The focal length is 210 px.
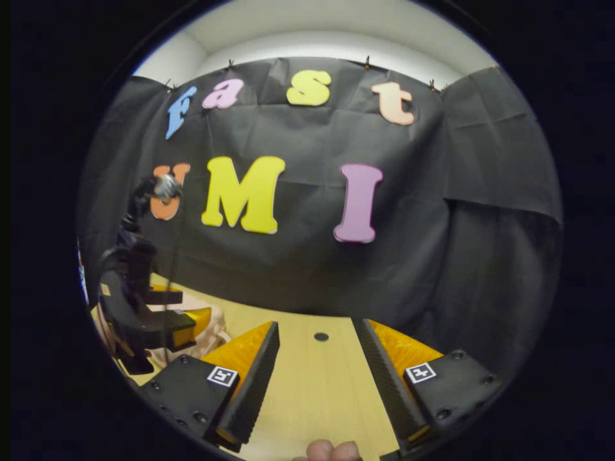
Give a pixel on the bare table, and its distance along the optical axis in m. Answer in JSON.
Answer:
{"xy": [318, 397], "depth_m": 0.386}

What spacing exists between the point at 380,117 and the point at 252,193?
2.147ft

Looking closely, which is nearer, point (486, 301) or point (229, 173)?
point (486, 301)

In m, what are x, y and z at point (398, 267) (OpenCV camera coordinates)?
(0.390, 0.174, 0.823)

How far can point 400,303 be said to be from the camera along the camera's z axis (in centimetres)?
83.5

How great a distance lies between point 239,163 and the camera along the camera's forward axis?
2.661ft

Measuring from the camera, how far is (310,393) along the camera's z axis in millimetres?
401

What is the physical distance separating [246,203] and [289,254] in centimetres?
29.6

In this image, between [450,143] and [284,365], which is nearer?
[284,365]

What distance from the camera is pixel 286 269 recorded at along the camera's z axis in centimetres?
85.1

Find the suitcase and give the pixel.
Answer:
(216,330)

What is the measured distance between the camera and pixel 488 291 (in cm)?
53.6

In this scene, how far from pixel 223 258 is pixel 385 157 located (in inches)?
32.56

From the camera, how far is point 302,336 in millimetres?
697

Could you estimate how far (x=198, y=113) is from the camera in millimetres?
813

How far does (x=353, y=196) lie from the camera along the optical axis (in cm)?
78.3

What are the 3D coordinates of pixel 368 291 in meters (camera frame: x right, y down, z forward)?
(0.263, 0.289, 0.839)

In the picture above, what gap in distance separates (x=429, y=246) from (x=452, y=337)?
19.14 inches
